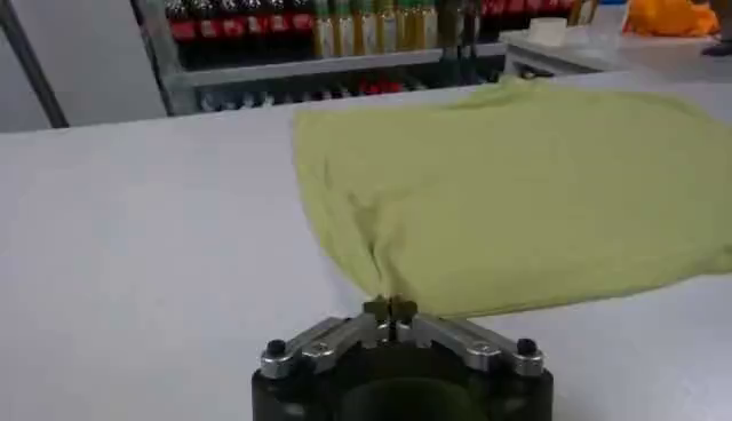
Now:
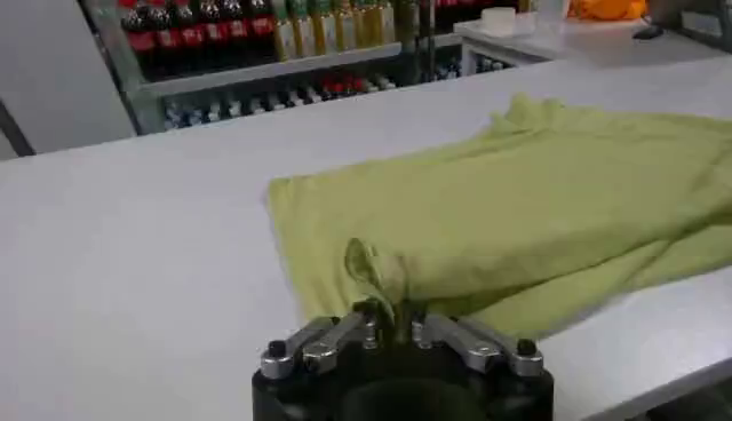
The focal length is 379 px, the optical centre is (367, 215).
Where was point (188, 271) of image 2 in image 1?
[195, 259]
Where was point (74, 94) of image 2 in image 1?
[116, 80]
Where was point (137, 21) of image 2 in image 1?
[181, 10]
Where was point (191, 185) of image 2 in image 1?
[212, 169]
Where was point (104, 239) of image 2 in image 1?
[113, 217]
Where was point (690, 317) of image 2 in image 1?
out of view
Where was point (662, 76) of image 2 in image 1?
out of view
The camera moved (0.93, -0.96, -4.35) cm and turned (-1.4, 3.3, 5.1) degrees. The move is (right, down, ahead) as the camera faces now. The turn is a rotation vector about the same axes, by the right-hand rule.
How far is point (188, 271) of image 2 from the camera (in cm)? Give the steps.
Match in image 1: (195, 259)
Lens distortion: small
Corrected for the turn = (195, 259) rotated by (1.4, -3.3, -5.1) degrees = (173, 267)
Shift in x = 173 − 188 = -15 px
Pixels from centre = 173 − 367 = -194 px
Depth = (focal length × move right − pixels from centre × move ahead) ÷ shift = (379 × 0.93 − (-194) × (-4.35)) ÷ (-15) = (352.47 − 843.9) ÷ (-15) = -491.43 ÷ (-15) = 32.8 cm
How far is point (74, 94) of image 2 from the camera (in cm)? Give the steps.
Match in image 1: (116, 80)
Lens distortion: small
Corrected for the turn = (116, 80) rotated by (1.4, -3.3, -5.1) degrees = (69, 89)
Shift in x = 69 − 74 = -5 px, too small to triangulate
Depth ≈ 163.1 cm
